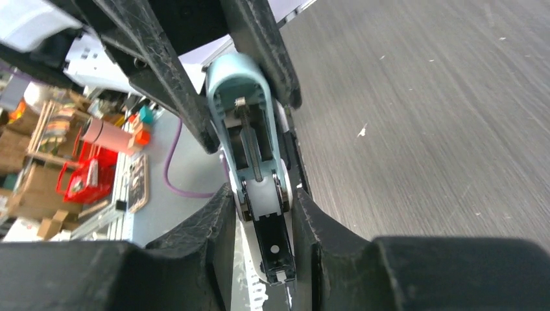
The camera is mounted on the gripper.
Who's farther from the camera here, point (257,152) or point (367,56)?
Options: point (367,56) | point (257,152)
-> point (367,56)
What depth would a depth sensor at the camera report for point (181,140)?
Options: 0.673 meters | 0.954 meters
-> 0.673 meters
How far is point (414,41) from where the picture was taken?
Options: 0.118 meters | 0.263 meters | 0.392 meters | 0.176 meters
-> 0.392 meters
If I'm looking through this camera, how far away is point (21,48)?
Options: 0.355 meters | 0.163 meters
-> 0.355 meters
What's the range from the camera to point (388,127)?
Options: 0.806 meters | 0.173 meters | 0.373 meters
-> 0.373 meters
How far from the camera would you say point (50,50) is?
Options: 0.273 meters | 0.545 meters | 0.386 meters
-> 0.386 meters
